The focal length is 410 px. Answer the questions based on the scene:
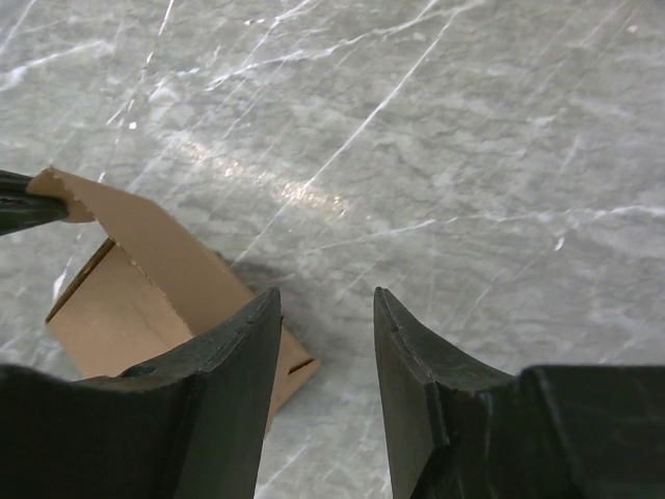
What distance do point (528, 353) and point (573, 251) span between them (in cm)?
7.4

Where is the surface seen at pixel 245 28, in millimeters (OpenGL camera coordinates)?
(-73, 170, -314)

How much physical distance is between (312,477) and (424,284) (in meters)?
0.156

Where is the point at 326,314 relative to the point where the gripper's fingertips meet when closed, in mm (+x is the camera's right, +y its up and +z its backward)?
(-4, -29, -140)

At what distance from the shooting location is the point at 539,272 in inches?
10.64

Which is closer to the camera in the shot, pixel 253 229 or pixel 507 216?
pixel 507 216

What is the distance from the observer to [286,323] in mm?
293

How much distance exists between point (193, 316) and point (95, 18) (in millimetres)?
318

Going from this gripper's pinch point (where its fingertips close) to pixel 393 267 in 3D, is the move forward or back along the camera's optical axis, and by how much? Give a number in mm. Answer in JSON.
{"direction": "forward", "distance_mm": 135}

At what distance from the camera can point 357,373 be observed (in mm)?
283

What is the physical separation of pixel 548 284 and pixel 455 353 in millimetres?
214

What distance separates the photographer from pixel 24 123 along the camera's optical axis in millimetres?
338

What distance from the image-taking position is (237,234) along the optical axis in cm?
30.3

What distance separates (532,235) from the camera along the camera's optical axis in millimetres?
273

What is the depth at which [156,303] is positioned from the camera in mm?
199

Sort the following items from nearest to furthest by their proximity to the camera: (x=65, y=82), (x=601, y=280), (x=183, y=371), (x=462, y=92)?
(x=183, y=371)
(x=601, y=280)
(x=462, y=92)
(x=65, y=82)

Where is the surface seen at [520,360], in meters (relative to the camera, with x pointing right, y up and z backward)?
(0.119, -0.074, -0.268)

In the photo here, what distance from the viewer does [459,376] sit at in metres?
0.072

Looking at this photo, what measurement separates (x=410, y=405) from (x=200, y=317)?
0.360 feet

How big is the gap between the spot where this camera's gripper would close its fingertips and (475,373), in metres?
0.081

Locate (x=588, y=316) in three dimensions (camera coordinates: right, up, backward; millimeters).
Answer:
(162, -45, -264)

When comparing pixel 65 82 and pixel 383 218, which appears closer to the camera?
pixel 383 218

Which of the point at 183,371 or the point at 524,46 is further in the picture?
the point at 524,46

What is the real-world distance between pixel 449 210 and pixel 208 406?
0.239 meters

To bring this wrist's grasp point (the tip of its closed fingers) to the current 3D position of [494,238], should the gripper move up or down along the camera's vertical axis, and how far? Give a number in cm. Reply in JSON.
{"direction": "up", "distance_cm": 2.5}

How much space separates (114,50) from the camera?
33.0cm

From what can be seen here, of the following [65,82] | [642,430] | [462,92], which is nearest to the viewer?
[642,430]
